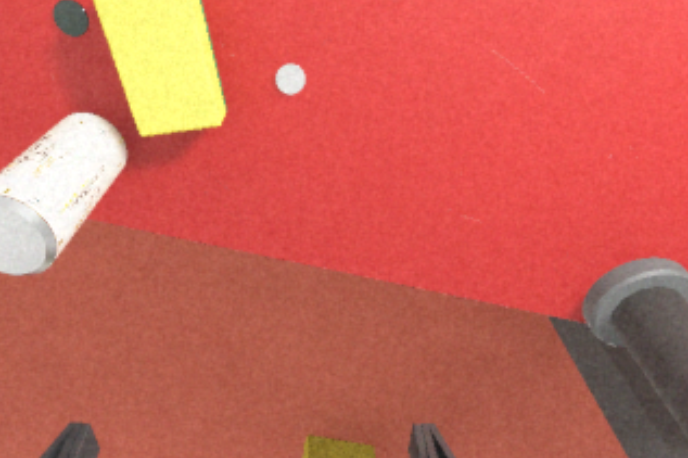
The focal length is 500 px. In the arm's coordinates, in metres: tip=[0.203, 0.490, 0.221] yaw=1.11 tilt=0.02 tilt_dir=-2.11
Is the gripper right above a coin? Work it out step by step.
Coin: pixel (289, 79)
Where the gripper would land: (294, 81)
Error right in the picture ≈ -0.004 m
Error up in the picture ≈ 0.001 m
Picture right, in the arm's axes = (cos(yaw), sin(yaw)) = (cos(1.11), sin(1.11)) = (0.445, 0.896)
Picture up, in the arm's axes = (-sin(yaw), cos(yaw)) = (-0.896, 0.445)
Move = error right × picture right + error up × picture up = -0.004 × (0.445, 0.896) + 0.001 × (-0.896, 0.445) = (-0.003, -0.003) m
New position = tip + move = (0.203, 0.490) + (-0.003, -0.003) = (0.200, 0.487) m
Distance to move = √((-0.003)² + (-0.003)²) = 0.004 m
Lined up (within 0.02 m)? 0.004 < 0.02, so yes
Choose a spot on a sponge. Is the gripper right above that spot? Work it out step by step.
Sponge: pixel (163, 53)
Where the gripper would land: (294, 81)
Error right in the picture ≈ -0.081 m
Error up in the picture ≈ 0.026 m
Picture right, in the arm's axes = (cos(yaw), sin(yaw)) = (cos(1.11), sin(1.11)) = (0.445, 0.896)
Picture up, in the arm's axes = (-sin(yaw), cos(yaw)) = (-0.896, 0.445)
Move = error right × picture right + error up × picture up = -0.081 × (0.445, 0.896) + 0.026 × (-0.896, 0.445) = (-0.059, -0.061) m
New position = tip + move = (0.203, 0.490) + (-0.059, -0.061) = (0.144, 0.429) m
Distance to move = √((-0.059)² + (-0.061)²) = 0.085 m
Lined up (within 0.02 m)? 0.085 ≥ 0.02, so no
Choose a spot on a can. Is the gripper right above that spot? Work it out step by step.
Can: pixel (42, 196)
Where the gripper would land: (294, 81)
Error right in the picture ≈ -0.136 m
Error up in the picture ≈ -0.028 m
Picture right, in the arm's axes = (cos(yaw), sin(yaw)) = (cos(1.11), sin(1.11)) = (0.445, 0.896)
Picture up, in the arm's axes = (-sin(yaw), cos(yaw)) = (-0.896, 0.445)
Move = error right × picture right + error up × picture up = -0.136 × (0.445, 0.896) + (-0.028) × (-0.896, 0.445) = (-0.035, -0.134) m
New position = tip + move = (0.203, 0.490) + (-0.035, -0.134) = (0.168, 0.356) m
Distance to move = √((-0.035)² + (-0.134)²) = 0.138 m
Lined up (within 0.02 m)? 0.138 ≥ 0.02, so no
